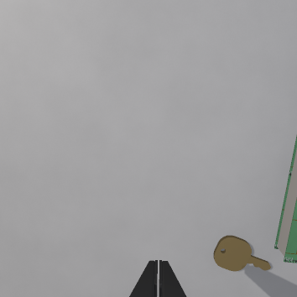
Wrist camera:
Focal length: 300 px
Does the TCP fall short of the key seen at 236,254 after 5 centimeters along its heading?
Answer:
Yes
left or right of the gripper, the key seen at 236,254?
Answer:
Should be right.
